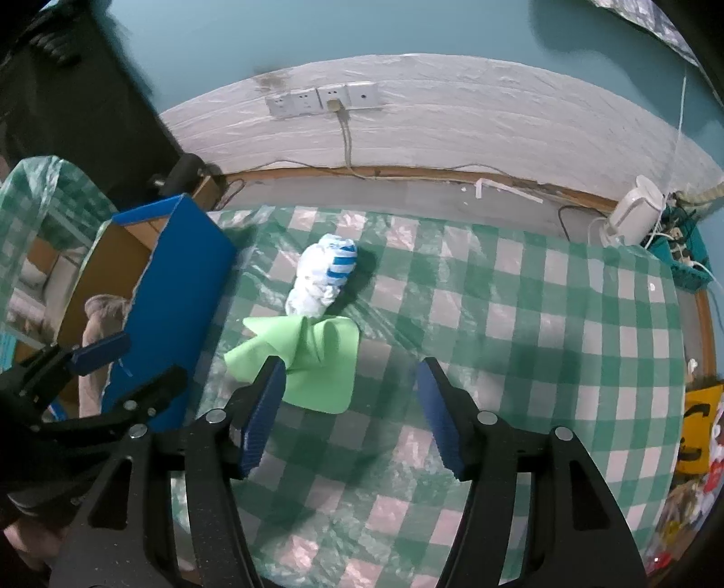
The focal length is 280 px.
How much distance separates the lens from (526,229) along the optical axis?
676 mm

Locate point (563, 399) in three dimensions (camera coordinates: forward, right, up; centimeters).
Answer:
(19.9, 20.8, -10.4)

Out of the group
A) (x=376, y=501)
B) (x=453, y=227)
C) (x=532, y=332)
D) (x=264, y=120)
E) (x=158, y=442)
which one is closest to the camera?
(x=158, y=442)

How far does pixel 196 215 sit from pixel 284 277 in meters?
0.123

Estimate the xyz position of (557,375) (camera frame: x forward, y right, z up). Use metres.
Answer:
(0.210, 0.204, -0.081)

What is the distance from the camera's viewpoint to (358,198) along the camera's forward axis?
840 millimetres

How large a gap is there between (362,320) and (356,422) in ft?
0.323

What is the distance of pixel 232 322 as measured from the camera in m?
0.278

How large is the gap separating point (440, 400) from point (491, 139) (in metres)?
0.793

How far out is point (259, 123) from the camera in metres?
0.754

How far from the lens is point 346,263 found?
250mm

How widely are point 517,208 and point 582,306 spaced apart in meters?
0.610

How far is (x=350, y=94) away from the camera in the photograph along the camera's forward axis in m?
0.615

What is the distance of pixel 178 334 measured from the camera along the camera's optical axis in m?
0.250

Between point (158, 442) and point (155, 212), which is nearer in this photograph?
point (158, 442)

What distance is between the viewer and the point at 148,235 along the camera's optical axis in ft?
1.129

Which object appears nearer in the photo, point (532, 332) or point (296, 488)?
point (296, 488)
